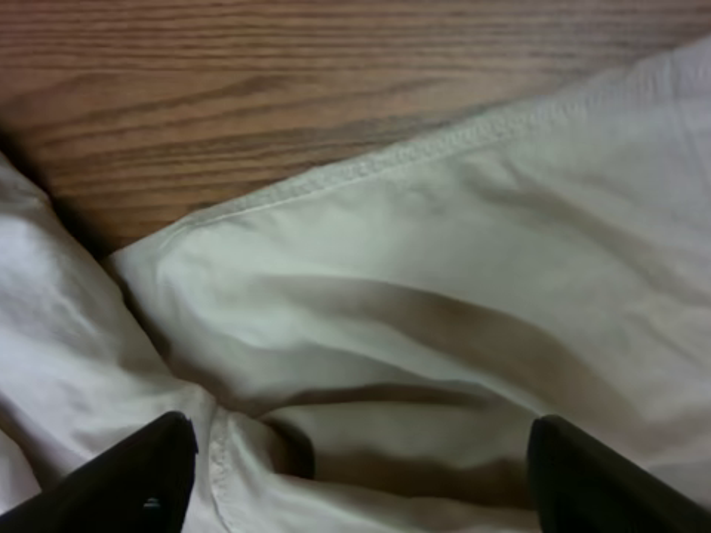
Tell me the distance from the viewpoint to the point at (505, 287). 0.207 meters
depth from camera for the point at (212, 258) 0.247 meters
Could you estimate how far the point at (159, 222) is from the camera? 0.254 meters
How far away from the viewer does the point at (304, 58) sit? 0.215 meters
Checking: how far is the point at (553, 171) from my camera right now? 0.194 meters
Report the point-to-point distance between the point at (628, 190) and the point at (505, 287). 0.061 meters
how far between the point at (304, 58) and the point at (553, 171) 0.119 meters
Find the real distance, not the image one, between the point at (159, 222) and the point at (582, 125). 0.207 meters
